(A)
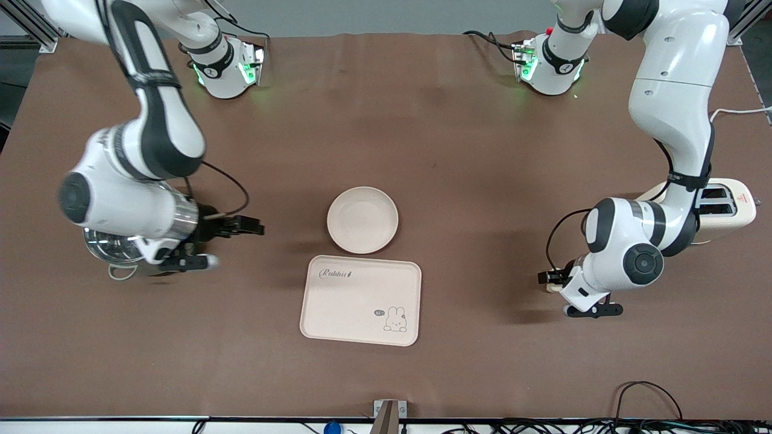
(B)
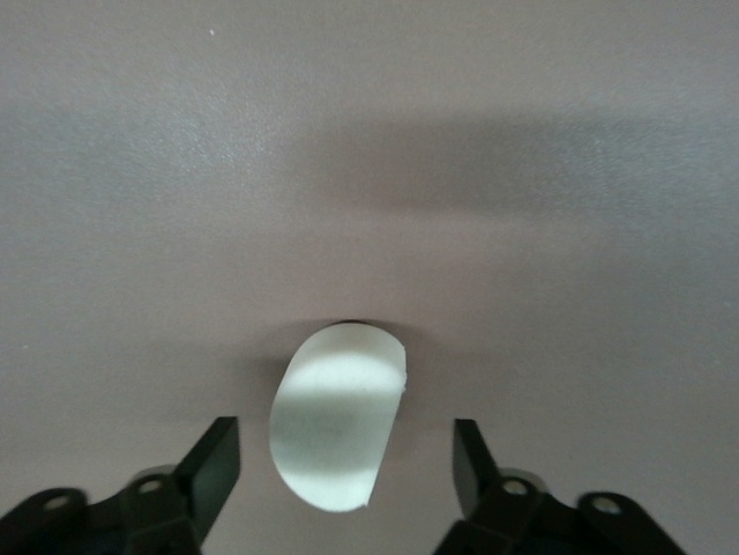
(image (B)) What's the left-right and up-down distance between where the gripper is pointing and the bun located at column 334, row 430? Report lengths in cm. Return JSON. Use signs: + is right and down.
{"right_cm": -0.3, "down_cm": -1.4}
